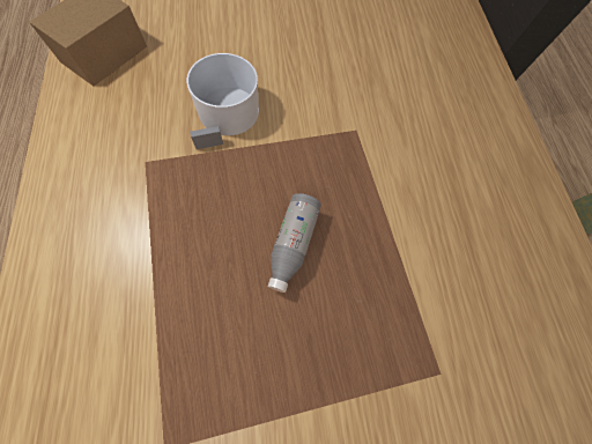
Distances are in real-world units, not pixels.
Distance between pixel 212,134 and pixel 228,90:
14 centimeters
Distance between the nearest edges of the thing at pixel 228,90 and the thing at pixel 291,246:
18 centimeters
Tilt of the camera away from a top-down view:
21 degrees
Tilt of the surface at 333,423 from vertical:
90 degrees
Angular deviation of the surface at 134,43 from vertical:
0 degrees
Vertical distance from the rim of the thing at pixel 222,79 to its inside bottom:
8 centimeters
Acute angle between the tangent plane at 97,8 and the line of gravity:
90 degrees
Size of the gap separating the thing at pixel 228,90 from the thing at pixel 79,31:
19 centimeters
